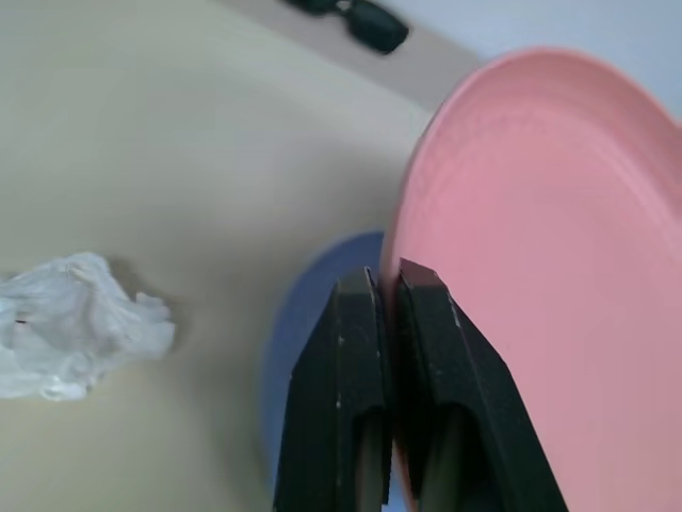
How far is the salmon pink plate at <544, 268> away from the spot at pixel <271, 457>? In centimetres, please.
Estimated: 12.4 cm.
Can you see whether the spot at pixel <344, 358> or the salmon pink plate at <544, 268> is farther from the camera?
The salmon pink plate at <544, 268> is further away.
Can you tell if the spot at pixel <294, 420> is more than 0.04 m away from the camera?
yes
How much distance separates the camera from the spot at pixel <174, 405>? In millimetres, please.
Roughly 161 mm from the viewpoint.
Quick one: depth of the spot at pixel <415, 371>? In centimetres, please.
Roughly 6.6 cm.
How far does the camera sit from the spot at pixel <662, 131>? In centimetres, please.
I'd say 17.7 cm.
